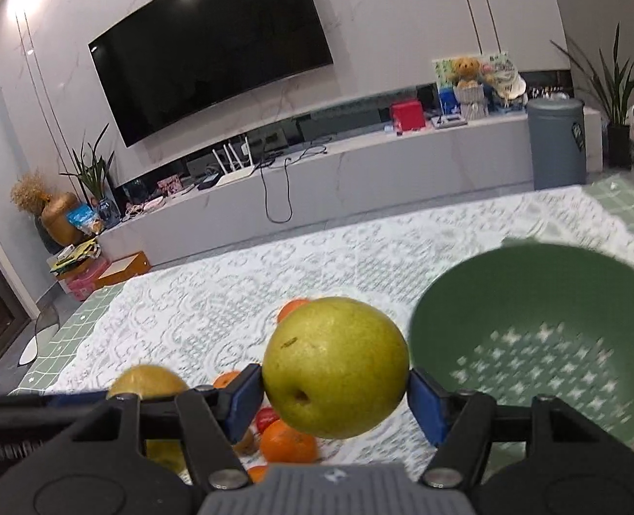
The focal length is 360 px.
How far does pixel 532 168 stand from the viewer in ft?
4.674

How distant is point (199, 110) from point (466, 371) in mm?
1795

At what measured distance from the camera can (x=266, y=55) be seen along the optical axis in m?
1.520

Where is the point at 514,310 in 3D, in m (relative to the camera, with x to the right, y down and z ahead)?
(0.174, 0.044, 0.288)

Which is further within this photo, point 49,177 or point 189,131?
point 49,177

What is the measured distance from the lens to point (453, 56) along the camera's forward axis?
1.480 m

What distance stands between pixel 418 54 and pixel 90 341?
170.7 cm

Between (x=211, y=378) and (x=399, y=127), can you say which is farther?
(x=399, y=127)

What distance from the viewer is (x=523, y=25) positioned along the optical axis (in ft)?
4.306

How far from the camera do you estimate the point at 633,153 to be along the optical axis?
1.287 metres

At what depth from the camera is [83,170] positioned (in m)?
1.908

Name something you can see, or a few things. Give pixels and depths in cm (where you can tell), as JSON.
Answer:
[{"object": "red fruit", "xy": [267, 420]}, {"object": "green bowl", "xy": [547, 280], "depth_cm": 26.7}]

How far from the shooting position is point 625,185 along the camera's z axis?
44.9 centimetres

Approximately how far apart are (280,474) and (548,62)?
203.6 centimetres

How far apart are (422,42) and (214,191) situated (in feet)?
4.045

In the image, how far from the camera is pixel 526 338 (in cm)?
28.2

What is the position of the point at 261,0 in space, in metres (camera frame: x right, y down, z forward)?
(-0.270, -1.192, 1.373)
